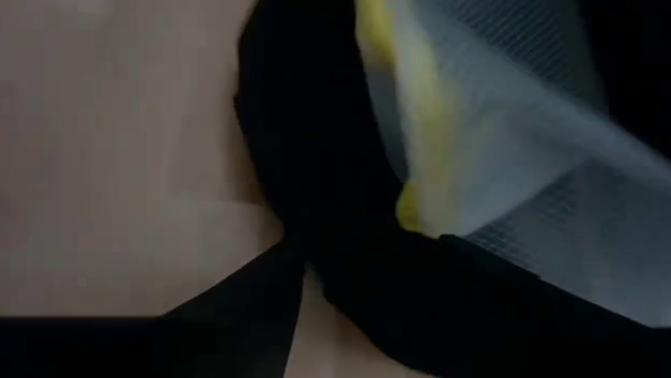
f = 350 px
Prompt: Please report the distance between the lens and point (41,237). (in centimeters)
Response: Looks like 13.3cm.

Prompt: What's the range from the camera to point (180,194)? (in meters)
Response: Roughly 0.160m.

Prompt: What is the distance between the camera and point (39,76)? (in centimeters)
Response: The depth is 14.8cm.

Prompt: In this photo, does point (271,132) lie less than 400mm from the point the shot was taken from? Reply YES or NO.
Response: YES.

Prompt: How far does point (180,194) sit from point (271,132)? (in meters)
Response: I get 0.052m.

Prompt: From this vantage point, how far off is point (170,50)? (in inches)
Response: I'd say 7.0in.

